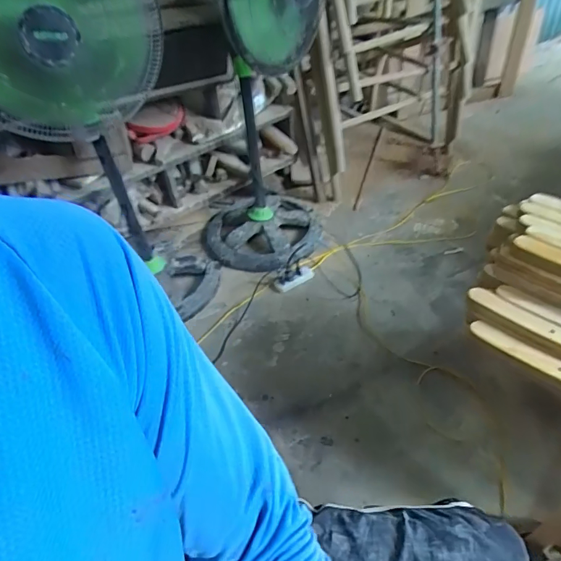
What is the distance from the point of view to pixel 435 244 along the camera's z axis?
5.371 feet

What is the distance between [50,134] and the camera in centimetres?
100.8

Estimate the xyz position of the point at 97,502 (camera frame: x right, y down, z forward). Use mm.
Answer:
(-79, 95, 182)

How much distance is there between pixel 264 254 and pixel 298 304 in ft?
0.952

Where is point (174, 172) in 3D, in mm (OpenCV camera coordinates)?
(-404, -413, 1614)

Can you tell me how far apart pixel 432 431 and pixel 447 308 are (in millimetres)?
408

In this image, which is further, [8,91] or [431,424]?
[431,424]

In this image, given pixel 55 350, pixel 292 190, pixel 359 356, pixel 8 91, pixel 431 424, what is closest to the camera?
pixel 55 350

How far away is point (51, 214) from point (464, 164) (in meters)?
2.143

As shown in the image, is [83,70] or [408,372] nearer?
[83,70]

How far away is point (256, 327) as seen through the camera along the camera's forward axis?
4.654 ft

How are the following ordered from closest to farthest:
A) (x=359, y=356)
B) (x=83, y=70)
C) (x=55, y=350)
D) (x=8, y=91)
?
(x=55, y=350) < (x=8, y=91) < (x=83, y=70) < (x=359, y=356)

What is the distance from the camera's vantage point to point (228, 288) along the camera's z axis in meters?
1.580

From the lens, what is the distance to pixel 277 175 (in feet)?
6.586

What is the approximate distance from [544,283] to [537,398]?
46.6 cm

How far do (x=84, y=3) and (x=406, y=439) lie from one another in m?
1.395

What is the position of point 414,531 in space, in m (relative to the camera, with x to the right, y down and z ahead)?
(0.148, 0.277, 0.469)

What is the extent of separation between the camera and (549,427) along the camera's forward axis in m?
1.028

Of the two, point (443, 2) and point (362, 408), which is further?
point (443, 2)

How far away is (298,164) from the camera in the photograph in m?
1.896

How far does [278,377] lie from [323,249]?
0.564m

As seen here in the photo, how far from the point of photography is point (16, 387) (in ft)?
0.551

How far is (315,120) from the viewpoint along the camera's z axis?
7.921 feet
